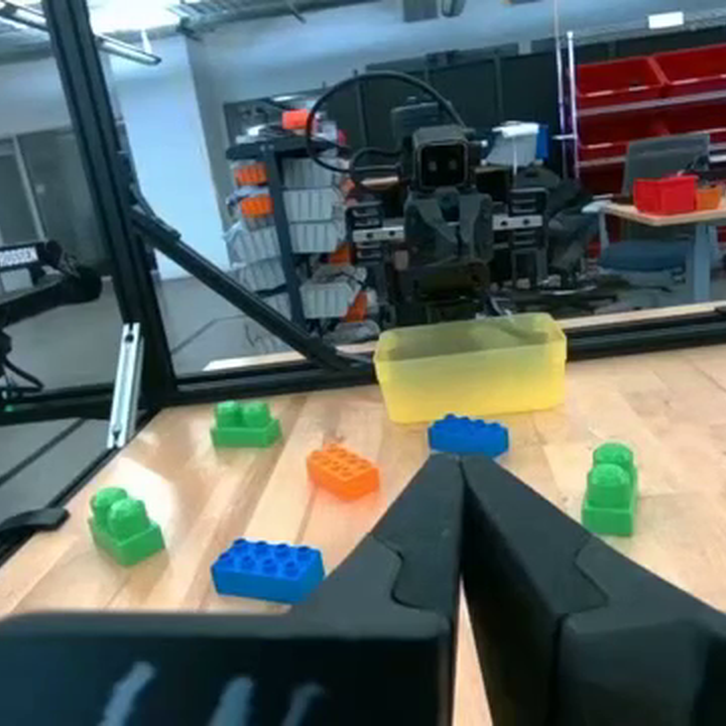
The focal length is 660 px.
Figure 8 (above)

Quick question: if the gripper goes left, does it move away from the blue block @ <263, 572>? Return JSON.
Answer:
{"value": false}
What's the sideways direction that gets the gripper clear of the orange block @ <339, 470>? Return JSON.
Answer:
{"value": "right"}
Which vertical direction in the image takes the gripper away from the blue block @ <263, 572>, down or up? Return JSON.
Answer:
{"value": "up"}
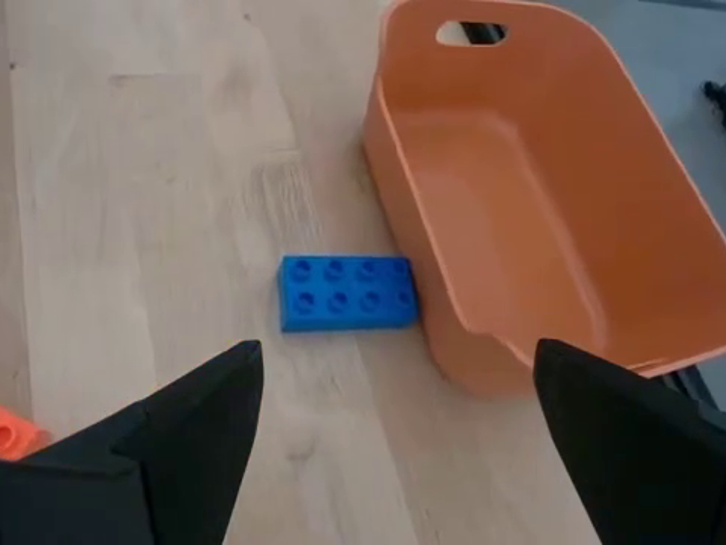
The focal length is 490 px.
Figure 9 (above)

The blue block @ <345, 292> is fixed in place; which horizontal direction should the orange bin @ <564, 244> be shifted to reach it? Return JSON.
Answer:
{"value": "left"}
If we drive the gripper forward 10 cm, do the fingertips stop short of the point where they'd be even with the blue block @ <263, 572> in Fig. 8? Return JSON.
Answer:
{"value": true}
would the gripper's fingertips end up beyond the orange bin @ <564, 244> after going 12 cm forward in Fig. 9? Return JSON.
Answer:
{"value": false}
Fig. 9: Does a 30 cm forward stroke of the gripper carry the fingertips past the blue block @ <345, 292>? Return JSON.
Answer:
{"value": true}
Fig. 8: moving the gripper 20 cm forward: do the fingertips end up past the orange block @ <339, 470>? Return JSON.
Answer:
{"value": false}
